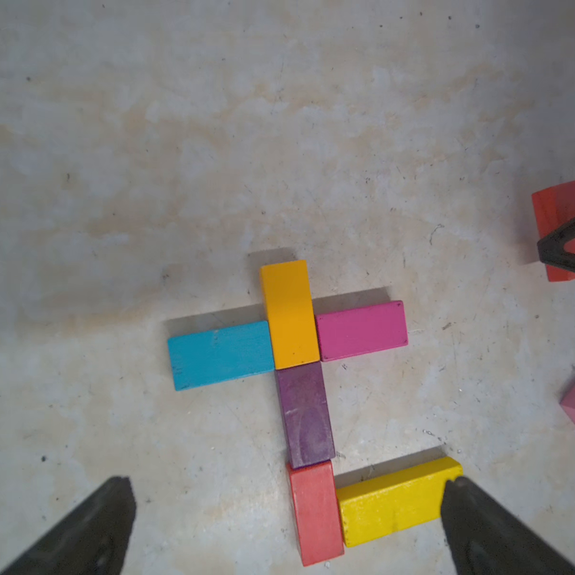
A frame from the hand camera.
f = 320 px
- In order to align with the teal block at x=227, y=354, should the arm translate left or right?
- left
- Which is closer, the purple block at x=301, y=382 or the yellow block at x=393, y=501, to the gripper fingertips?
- the purple block
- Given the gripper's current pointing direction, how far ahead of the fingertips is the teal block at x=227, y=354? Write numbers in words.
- nine centimetres
